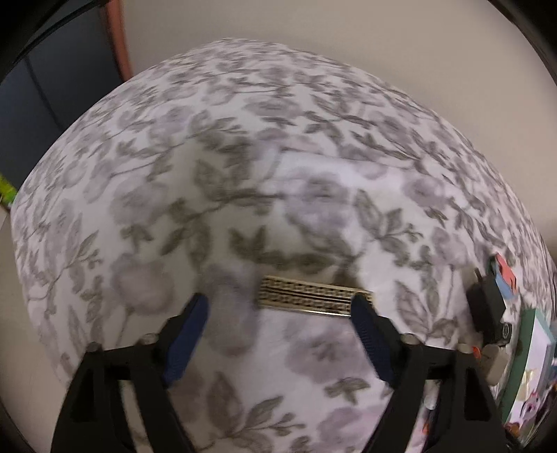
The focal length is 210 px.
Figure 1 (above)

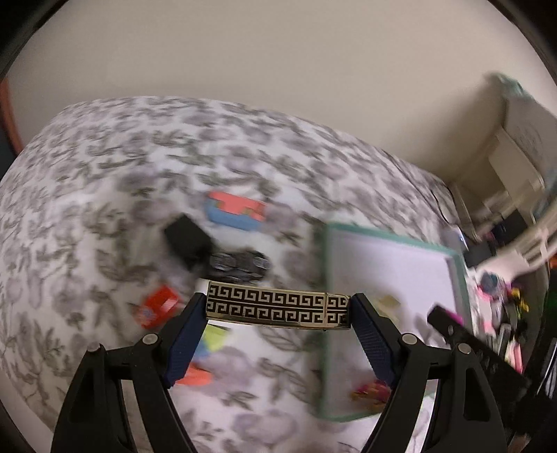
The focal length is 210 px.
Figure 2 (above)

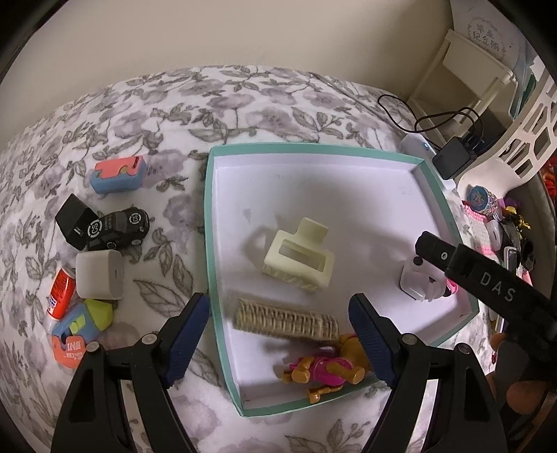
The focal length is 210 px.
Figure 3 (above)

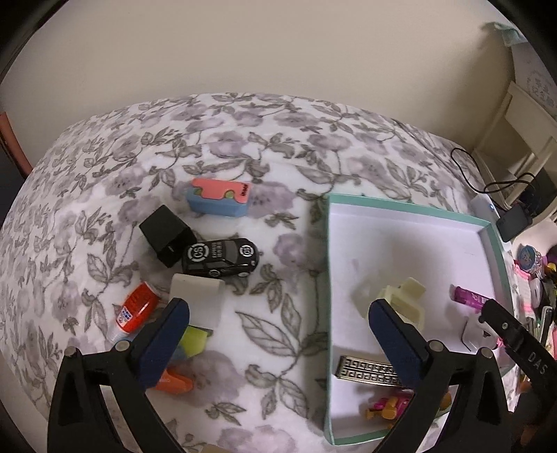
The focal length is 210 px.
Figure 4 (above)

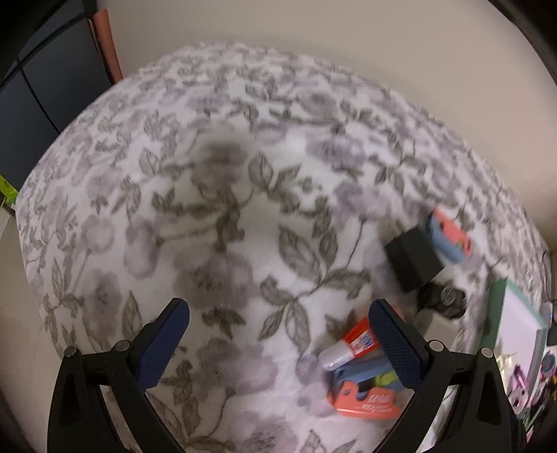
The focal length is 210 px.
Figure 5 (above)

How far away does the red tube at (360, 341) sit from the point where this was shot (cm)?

14.2 cm.

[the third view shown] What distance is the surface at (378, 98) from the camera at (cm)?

36.1 cm.

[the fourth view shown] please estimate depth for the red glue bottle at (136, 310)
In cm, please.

15.6 cm.

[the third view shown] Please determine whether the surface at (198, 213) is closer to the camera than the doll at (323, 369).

Nope.

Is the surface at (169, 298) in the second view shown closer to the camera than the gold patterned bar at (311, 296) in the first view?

Nope.

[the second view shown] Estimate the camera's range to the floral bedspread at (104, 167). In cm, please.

26.1 cm.

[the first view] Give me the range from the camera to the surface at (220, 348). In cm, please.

13.1 cm.

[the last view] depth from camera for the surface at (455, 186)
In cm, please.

23.0 cm.

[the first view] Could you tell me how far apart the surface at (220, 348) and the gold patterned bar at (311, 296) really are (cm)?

7.4 cm.

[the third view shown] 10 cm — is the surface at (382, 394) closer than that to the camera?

Nope.

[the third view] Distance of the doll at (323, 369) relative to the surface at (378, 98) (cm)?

50.6 cm.

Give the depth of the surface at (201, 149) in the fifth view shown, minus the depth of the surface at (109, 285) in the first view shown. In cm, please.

8.7 cm.

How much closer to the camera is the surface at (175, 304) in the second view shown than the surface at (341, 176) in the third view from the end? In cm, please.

4.8 cm.

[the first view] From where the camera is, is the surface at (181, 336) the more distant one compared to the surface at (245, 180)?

Nope.

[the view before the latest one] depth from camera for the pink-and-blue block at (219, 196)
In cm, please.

21.8 cm.

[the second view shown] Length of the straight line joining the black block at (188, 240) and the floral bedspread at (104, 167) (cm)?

24.2 cm.

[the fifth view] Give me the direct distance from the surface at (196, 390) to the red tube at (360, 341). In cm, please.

14.0 cm.

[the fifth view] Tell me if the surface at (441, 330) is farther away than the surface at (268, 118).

Nope.

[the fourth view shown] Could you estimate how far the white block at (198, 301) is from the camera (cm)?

15.7 cm.

